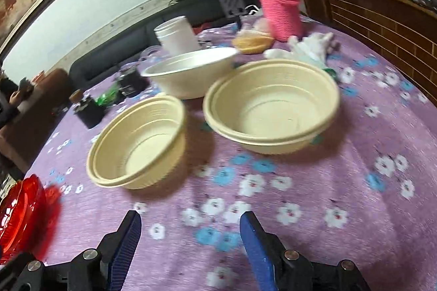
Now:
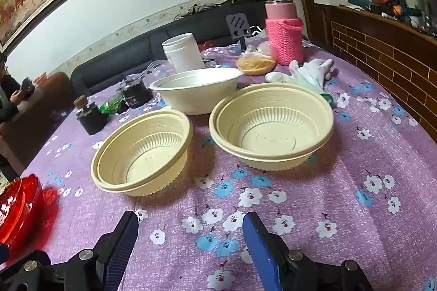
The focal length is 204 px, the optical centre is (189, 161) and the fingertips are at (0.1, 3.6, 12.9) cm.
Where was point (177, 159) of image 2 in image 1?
[173, 147]
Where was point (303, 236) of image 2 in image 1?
[310, 226]
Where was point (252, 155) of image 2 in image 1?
[252, 139]
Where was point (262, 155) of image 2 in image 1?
[264, 139]
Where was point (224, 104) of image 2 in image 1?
[220, 86]
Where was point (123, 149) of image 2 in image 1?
[119, 141]
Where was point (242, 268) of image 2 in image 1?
[244, 263]
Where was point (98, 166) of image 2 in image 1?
[94, 161]
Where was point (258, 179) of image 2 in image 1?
[260, 164]
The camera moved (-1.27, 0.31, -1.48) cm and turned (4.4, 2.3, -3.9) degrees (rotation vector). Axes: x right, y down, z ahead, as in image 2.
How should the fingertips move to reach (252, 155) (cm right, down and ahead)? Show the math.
In image 1: (252, 139)
Lens distortion: small
Corrected for the turn = (252, 139) rotated by (-4.4, -2.3, 3.9) degrees = (244, 159)
Parallax in x = 244 − 252 = -8 px, too small to triangulate
Estimated depth ≈ 17.8 cm
Right of the camera ≈ 5.7 cm
Down from the camera ≈ -0.5 cm
Offset = (right, down, depth) − fingertips = (5.7, -0.5, 17.8) − (0.1, 3.6, 12.9) = (5.6, -4.1, 4.9) cm
Is that point where the fingertips would close? no
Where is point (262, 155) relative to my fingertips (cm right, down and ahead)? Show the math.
In image 1: (264, 139)
Lens distortion: small
Corrected for the turn = (264, 139) rotated by (-4.4, -2.3, 3.9) degrees = (255, 160)
Parallax in x = 255 − 262 = -7 px, too small to triangulate
Estimated depth ≈ 17.2 cm
Right of the camera ≈ 6.5 cm
Down from the camera ≈ -0.5 cm
Offset = (right, down, depth) − fingertips = (6.5, -0.5, 17.2) − (0.1, 3.6, 12.9) = (6.4, -4.1, 4.3) cm
Is that point where the fingertips would close? no
